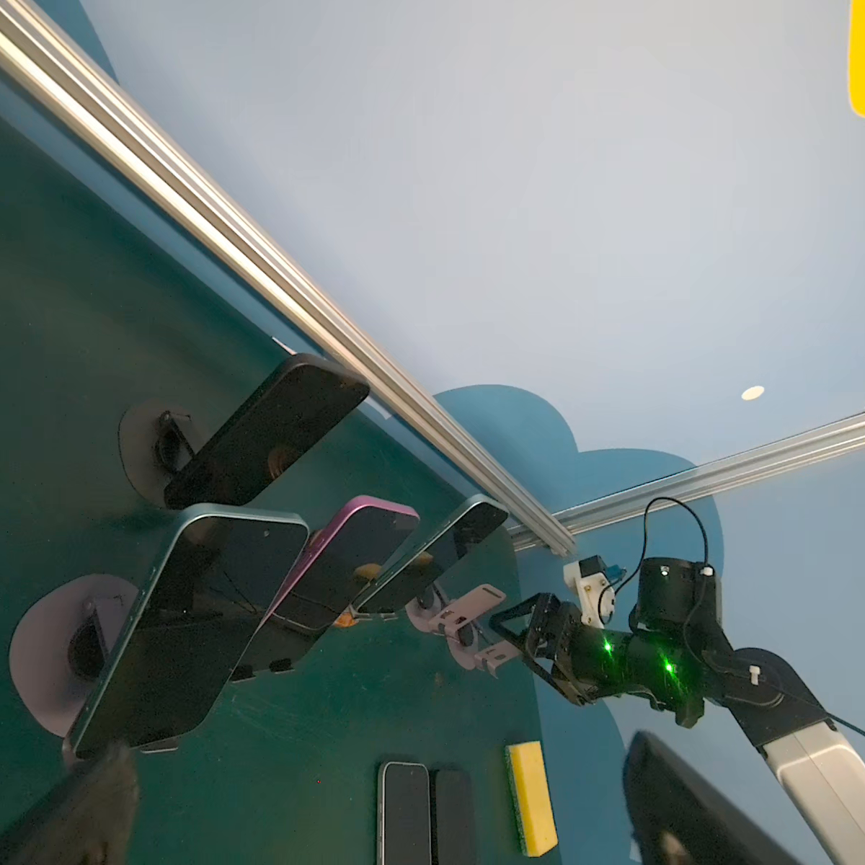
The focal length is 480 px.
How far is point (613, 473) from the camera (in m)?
0.768
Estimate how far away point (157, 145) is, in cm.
32.2
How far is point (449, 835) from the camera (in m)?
0.487
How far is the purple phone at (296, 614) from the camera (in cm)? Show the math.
Physical span: about 14.6 cm
Edge pixels: (244, 678), (390, 501)
Span in the image = sqrt((390 - 244)^2 + (678 - 501)^2) = 229 px
Depth = focal length * physical span / span in the image = 480 * 14.6 / 229 = 30.6 cm
